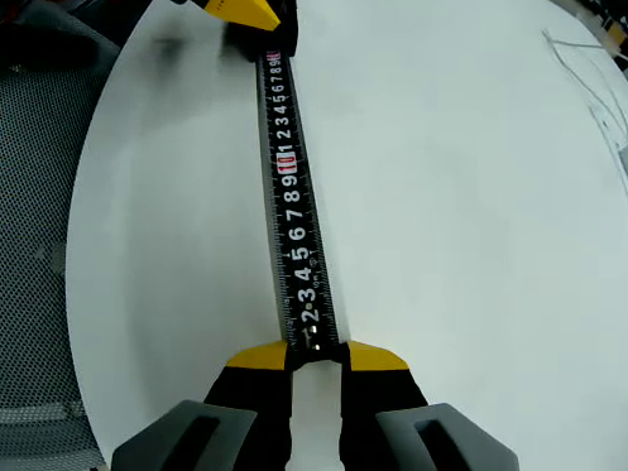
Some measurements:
Question: Does a 1 centimeter opening suffice to grasp the black tape measure across its width?
Answer: no

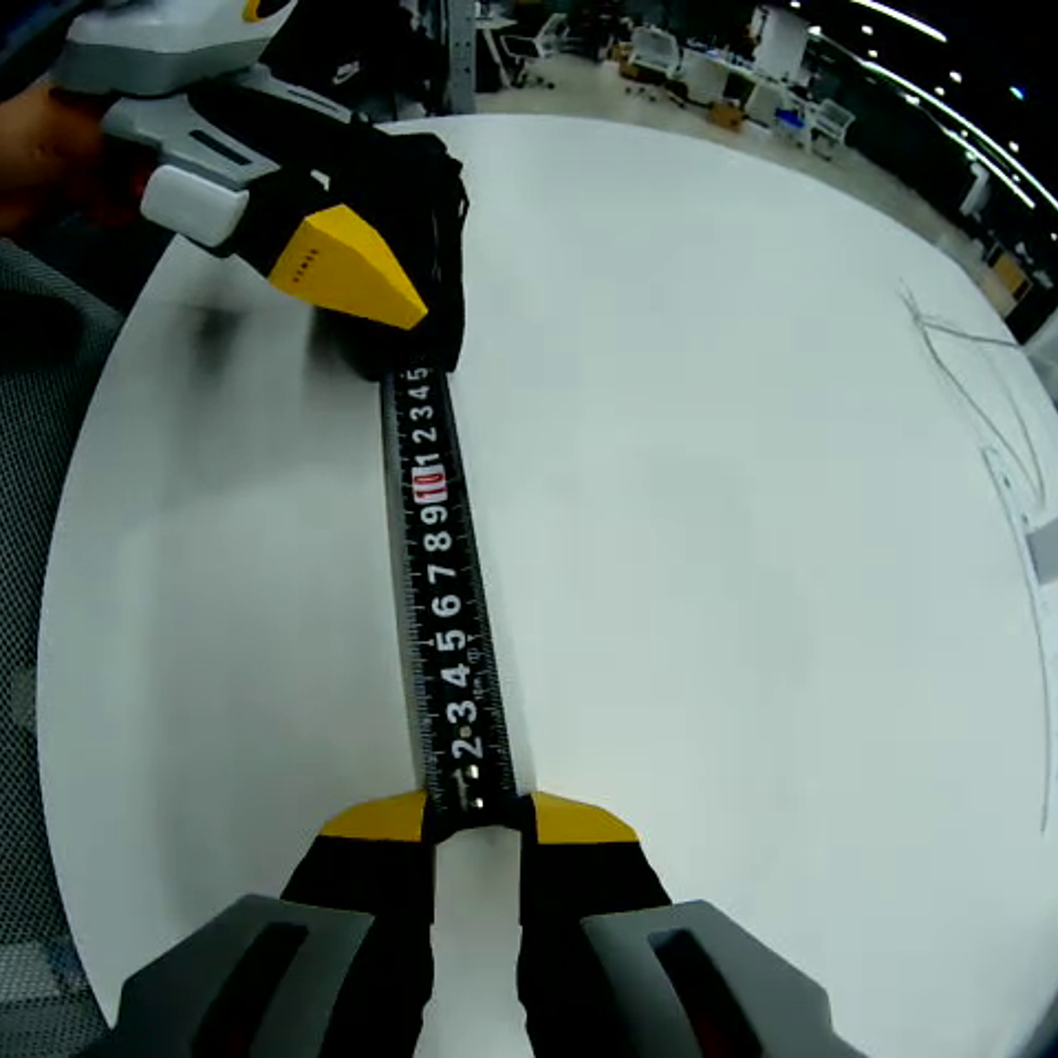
Question: Does a 1 centimeter opening suffice to grasp the tape measure across its width?
Answer: no

